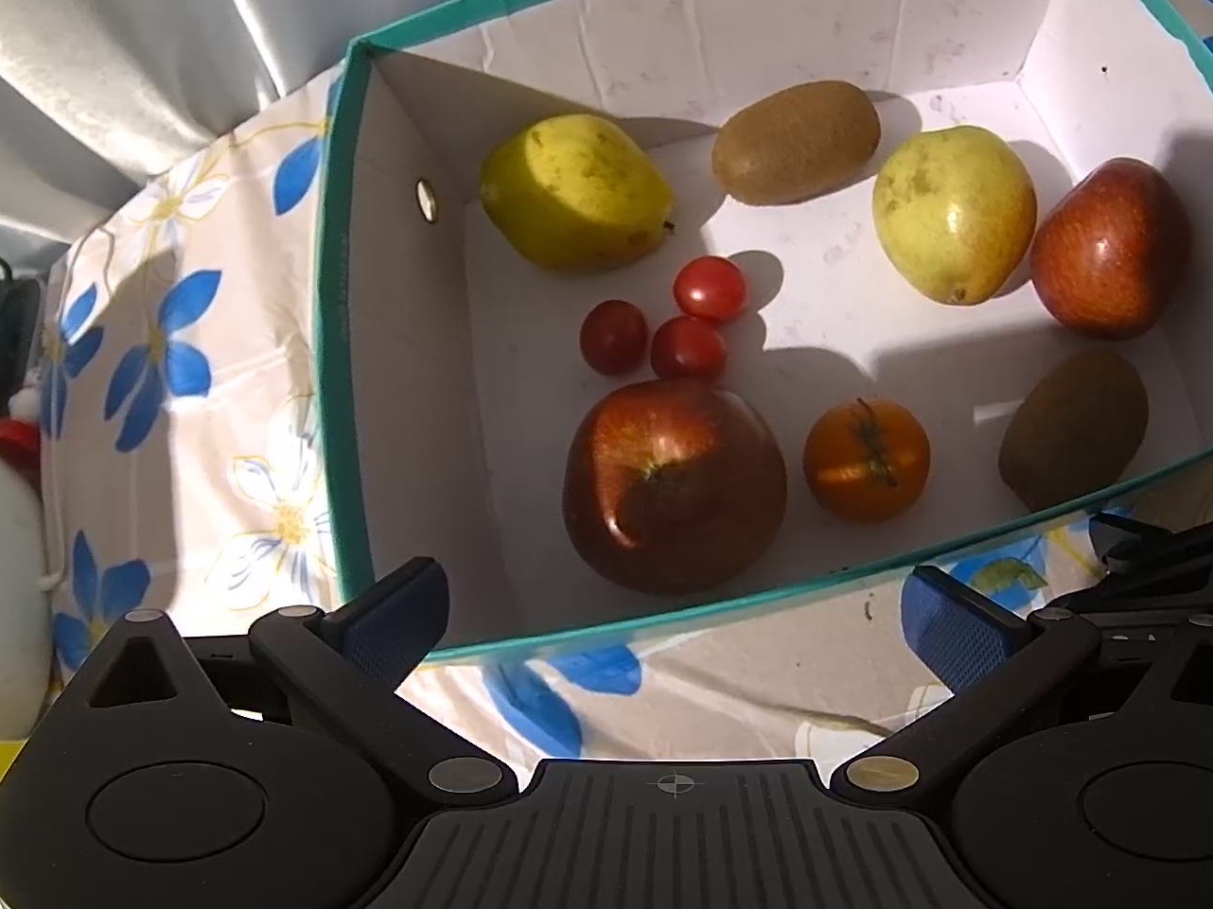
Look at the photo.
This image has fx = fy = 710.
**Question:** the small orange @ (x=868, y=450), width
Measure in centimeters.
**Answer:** 4.1 centimeters

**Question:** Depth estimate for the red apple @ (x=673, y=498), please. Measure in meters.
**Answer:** 0.195 meters

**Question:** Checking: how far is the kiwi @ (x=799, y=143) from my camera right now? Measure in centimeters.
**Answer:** 25.6 centimeters

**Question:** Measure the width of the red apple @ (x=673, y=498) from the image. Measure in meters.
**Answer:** 0.066 meters

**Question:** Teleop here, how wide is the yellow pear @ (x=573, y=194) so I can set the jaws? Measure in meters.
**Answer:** 0.060 meters

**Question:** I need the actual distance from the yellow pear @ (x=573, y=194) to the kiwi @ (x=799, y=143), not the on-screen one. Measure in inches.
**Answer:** 3.5 inches

